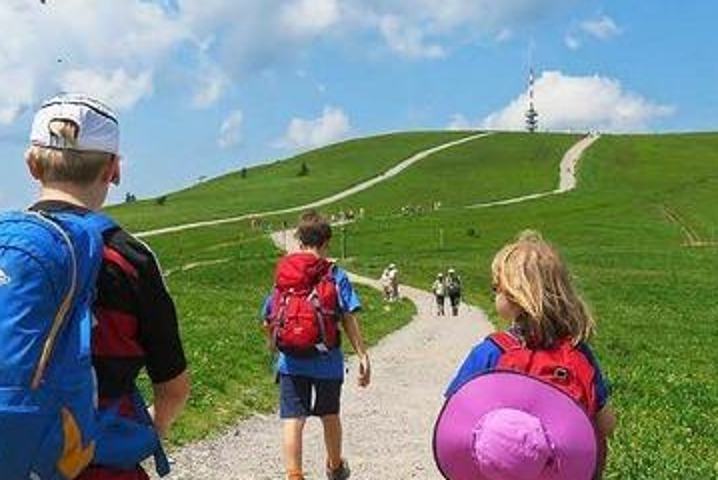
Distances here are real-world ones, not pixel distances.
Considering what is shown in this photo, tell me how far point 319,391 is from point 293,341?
0.62 m

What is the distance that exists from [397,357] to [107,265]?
67.3ft

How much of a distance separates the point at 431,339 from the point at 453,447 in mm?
24074

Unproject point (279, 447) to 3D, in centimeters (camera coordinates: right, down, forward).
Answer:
(-93, 240, 1353)

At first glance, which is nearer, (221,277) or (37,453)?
(37,453)

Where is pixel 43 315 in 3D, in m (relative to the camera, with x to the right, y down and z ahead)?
(-1.02, 0.24, 3.77)

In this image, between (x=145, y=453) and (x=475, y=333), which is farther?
(x=475, y=333)

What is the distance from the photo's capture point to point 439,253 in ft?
257

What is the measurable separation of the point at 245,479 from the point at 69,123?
7833 millimetres

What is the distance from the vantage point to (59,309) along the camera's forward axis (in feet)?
12.5

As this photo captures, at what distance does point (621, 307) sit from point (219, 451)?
31.9 meters

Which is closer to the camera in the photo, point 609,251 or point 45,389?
point 45,389

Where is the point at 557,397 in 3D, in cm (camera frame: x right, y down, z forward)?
(89, 70, 520)

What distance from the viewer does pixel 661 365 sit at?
2391 centimetres

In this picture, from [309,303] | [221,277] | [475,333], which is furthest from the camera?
[221,277]

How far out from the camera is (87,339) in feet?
12.8

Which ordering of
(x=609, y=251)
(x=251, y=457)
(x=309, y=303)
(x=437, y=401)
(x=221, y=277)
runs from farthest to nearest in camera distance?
(x=609, y=251), (x=221, y=277), (x=437, y=401), (x=251, y=457), (x=309, y=303)

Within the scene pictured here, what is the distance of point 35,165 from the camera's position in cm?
427

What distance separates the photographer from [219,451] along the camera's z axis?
1298cm

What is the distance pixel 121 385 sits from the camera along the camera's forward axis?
4227mm

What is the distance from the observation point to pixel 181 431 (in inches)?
538

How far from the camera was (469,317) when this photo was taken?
3790cm

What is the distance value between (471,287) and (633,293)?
8.33 meters
